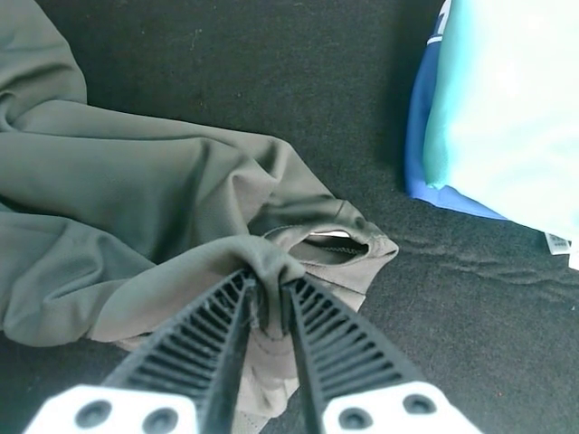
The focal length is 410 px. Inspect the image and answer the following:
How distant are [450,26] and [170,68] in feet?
0.565

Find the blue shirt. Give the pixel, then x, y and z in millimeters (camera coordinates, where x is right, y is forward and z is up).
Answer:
(420,136), at (74, 252, 50)

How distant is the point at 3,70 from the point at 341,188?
7.70 inches

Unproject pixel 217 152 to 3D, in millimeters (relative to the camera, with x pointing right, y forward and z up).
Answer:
(-44, 217, 35)

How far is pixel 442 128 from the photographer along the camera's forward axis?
0.722 ft

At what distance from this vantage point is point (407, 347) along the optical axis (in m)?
0.242

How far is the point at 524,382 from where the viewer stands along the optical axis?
24.6 centimetres

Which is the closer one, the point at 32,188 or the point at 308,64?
the point at 32,188

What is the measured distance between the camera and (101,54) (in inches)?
10.18

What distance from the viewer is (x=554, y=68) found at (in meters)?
0.223

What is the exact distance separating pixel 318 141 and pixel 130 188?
11.7cm

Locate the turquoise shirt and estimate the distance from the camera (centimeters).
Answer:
(516, 100), 22.0 centimeters

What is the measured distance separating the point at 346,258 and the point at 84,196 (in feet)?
0.455

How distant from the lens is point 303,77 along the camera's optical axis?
27.1 centimetres

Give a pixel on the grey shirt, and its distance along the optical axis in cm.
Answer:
[136, 208], 21.4 cm

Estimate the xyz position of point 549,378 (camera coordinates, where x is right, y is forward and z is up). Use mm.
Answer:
(152, 249, -98)

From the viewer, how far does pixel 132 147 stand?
214 mm

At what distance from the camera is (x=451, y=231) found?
0.261m
